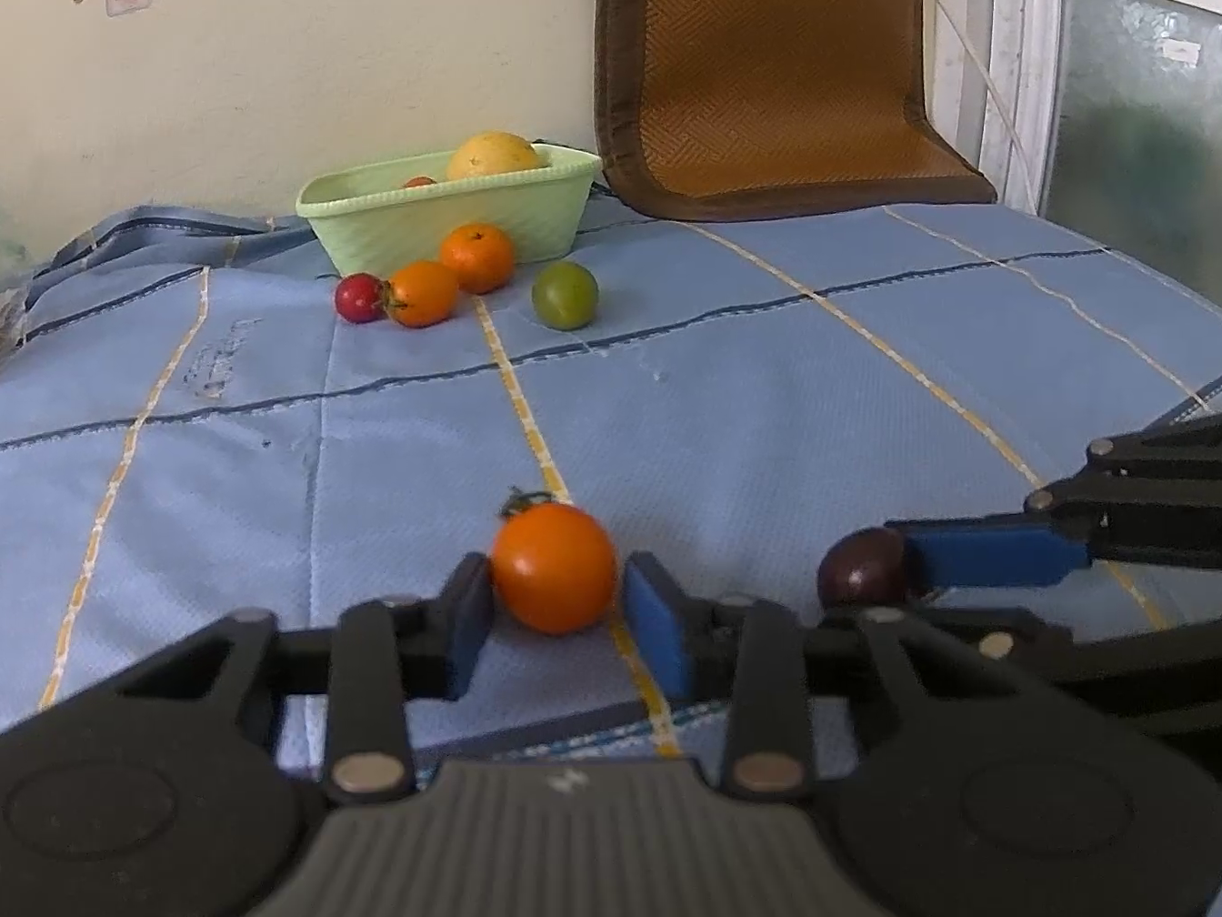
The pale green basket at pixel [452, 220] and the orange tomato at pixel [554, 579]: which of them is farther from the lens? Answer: pale green basket
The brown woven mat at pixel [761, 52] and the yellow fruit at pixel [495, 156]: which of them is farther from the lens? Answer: brown woven mat
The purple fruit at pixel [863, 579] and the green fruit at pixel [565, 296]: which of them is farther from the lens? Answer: green fruit
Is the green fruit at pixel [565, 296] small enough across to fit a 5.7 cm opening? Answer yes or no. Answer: yes
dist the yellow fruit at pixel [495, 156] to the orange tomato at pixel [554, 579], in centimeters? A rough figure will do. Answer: 34
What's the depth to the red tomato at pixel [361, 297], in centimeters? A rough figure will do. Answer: 30
